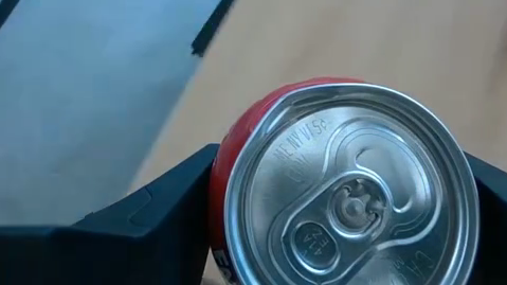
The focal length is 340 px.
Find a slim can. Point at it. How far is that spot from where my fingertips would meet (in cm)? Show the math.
Where the fingertips would meet: pixel (314, 158), depth ≈ 11.0 cm
Slim can: pixel (344, 202), depth ≈ 7.3 cm
Ahead = object depth - fingertip depth = 7.3 - 11.0 = -3.7 cm
Right of the fingertips ≈ 0.3 cm
Down from the fingertips ≈ 0.3 cm
Straight-line distance = √(ahead² + right² + down²) = √((-3.7)² + 0.3² + 0.3²) = 3.7 cm
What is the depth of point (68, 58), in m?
1.320
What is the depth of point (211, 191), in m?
0.082
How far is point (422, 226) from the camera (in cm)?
7.3
